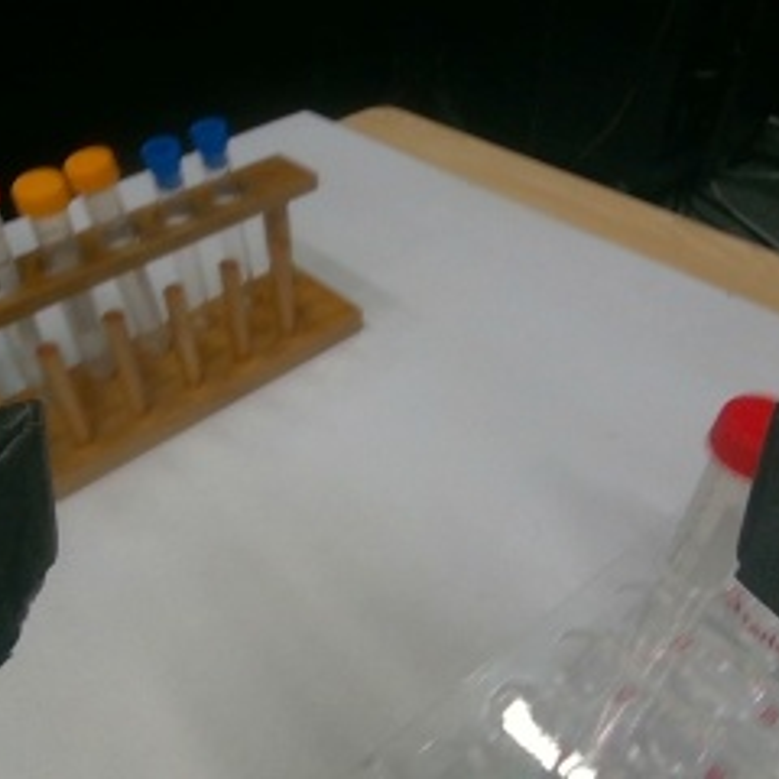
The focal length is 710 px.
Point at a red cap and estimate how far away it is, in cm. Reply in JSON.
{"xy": [738, 436], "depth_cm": 16.5}
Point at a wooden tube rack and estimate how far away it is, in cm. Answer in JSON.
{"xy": [280, 316], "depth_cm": 37.1}
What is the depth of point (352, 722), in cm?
24.3
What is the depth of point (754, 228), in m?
1.596
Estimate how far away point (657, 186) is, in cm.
154.8
